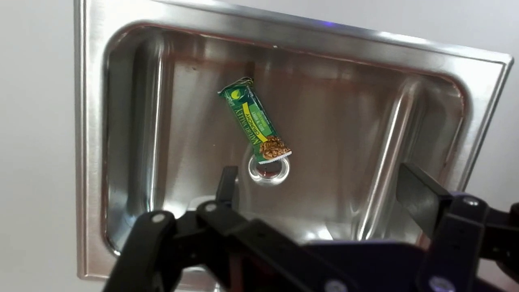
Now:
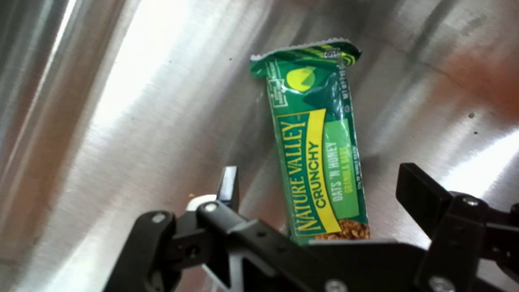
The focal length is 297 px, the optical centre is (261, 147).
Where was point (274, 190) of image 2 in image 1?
[243, 134]
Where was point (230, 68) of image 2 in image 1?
[212, 96]
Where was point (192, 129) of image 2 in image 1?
[206, 121]
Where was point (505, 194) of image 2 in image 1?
[328, 108]
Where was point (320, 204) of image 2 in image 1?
[257, 133]
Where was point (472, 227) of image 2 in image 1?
on the gripper
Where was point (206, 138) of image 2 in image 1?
[212, 123]
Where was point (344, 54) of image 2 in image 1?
[247, 80]
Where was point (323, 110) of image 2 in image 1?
[246, 102]
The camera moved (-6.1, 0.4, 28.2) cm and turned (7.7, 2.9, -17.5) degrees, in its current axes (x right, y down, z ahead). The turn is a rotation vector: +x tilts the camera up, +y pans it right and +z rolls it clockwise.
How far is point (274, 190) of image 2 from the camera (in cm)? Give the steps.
Match in image 1: (243, 134)
Lens distortion: small
Without the rotation = (243, 134) rotated by (-7.7, -2.9, 17.5) degrees = (227, 166)
Disparity in x = 227 - 274 = -47 px
Pixels from centre = 227 - 261 = -34 px
Depth = (focal length * move right - pixels from centre * move ahead) / disparity = (297 * (-6.1) - (-34) * 28.2) / (-47) = (-1811.7 - (-958.8)) / (-47) = -852.9 / (-47) = 18.1 cm
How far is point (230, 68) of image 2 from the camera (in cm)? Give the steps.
Match in image 1: (212, 96)
Lens distortion: small
Without the rotation = (212, 96) rotated by (-7.7, -2.9, 17.5) degrees = (209, 121)
Disparity in y = 121 - 68 = 53 px
Pixels from centre = 121 - 147 = -26 px
Depth = (focal length * move down - pixels from centre * move ahead) / disparity = (297 * 0.4 - (-26) * 28.2) / 53 = (118.8 - (-733.2)) / 53 = 852 / 53 = 16.1 cm
